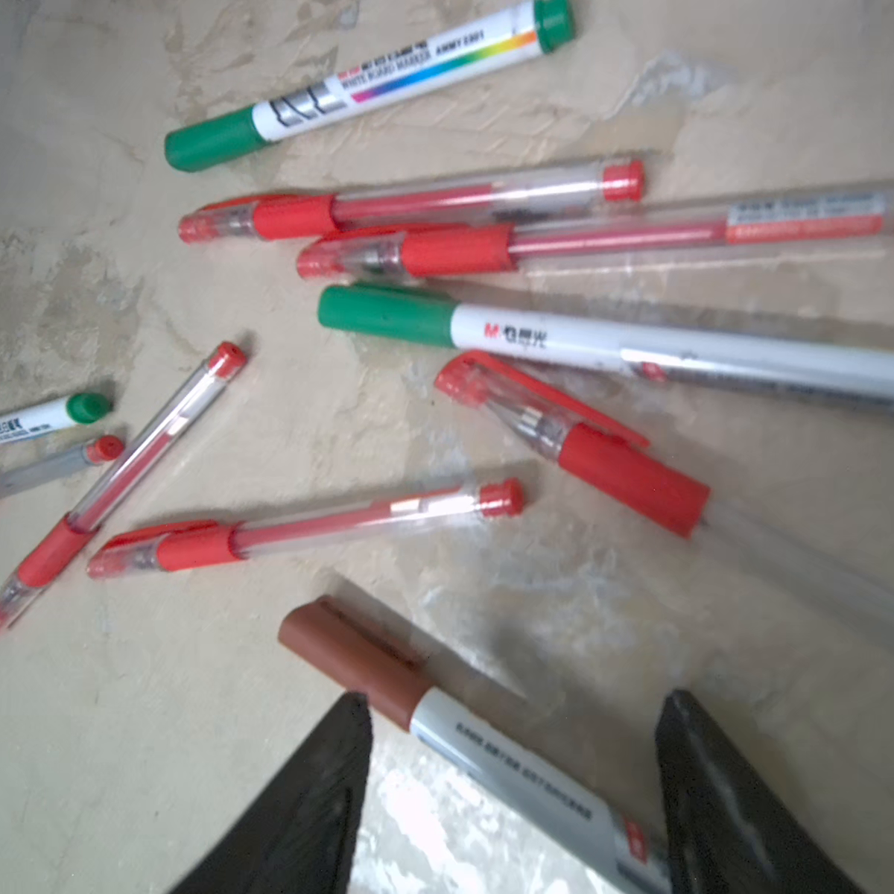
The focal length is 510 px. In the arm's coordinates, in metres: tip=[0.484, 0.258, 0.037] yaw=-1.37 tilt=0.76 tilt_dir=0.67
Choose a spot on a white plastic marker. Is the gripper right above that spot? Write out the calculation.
White plastic marker: at (506, 761)
Spot straight below the gripper: (539, 703)
Error right in the picture ≈ -0.006 m
Error up in the picture ≈ -0.009 m
Picture right, in the arm's axes = (cos(yaw), sin(yaw)) = (cos(-1.37), sin(-1.37)) = (0.199, -0.980)
Picture up, in the arm's axes = (-sin(yaw), cos(yaw)) = (0.980, 0.199)
Move = error right × picture right + error up × picture up = -0.006 × (0.199, -0.980) + (-0.009) × (0.980, 0.199) = (-0.010, 0.004) m
Target = tip + move = (0.484, 0.258) + (-0.010, 0.004) = (0.474, 0.262) m
Length of the move = √((-0.010)² + 0.004²) = 0.011 m
Lined up (within 0.02 m)? 0.011 < 0.02, so yes
